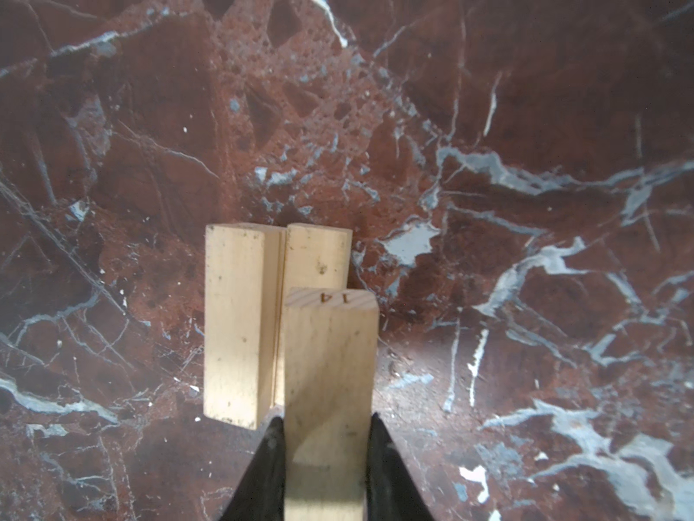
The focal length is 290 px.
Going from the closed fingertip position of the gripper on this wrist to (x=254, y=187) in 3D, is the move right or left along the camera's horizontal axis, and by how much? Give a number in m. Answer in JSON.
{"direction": "left", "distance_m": 0.033}

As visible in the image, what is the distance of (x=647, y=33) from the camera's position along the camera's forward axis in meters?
0.104

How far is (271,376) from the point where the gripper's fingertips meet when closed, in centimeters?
3.7

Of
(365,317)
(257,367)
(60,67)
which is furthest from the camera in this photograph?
(60,67)

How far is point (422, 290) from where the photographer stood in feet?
0.414

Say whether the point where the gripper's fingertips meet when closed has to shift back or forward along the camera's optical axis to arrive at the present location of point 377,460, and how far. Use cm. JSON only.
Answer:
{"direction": "back", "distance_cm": 1.9}

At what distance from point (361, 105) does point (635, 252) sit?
0.112 metres

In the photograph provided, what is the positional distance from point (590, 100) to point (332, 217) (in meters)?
0.098

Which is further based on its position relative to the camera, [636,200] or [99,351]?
[99,351]

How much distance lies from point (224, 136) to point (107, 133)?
0.217 ft

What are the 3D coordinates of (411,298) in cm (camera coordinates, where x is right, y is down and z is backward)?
(2.7, 1.5, -12.7)

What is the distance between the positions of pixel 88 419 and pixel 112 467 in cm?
3.2

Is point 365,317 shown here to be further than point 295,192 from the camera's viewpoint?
No

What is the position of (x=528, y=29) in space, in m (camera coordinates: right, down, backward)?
(0.062, -0.075, -0.108)

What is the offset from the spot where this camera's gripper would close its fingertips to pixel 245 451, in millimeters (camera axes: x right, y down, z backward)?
(-45, 45, -59)

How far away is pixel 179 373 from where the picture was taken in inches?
5.97

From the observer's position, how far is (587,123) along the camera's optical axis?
11.0 centimetres

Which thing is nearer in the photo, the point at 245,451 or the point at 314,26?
the point at 314,26

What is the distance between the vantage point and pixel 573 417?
125mm

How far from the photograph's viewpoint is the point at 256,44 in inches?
4.79

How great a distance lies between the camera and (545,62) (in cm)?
10.9

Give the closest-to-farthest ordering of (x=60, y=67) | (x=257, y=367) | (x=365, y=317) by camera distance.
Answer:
(x=365, y=317), (x=257, y=367), (x=60, y=67)

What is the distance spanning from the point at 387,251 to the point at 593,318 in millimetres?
79

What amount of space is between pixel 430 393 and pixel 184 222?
0.449 feet

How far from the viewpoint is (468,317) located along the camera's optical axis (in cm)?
12.5

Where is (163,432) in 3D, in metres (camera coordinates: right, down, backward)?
(-0.106, 0.092, -0.159)

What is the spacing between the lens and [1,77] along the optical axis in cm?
14.3
